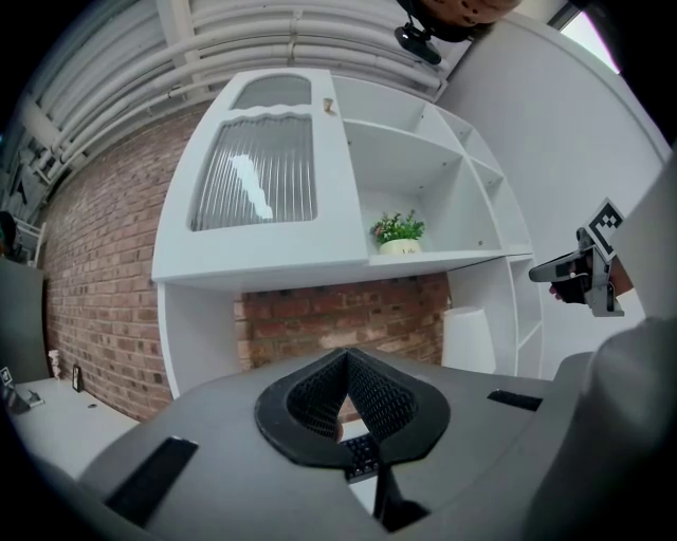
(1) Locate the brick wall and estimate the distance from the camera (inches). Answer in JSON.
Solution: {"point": [349, 318], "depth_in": 19.6}
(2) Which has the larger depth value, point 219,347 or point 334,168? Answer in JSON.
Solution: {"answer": "point 219,347"}
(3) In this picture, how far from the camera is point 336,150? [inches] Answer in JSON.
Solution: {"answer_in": 8.8}
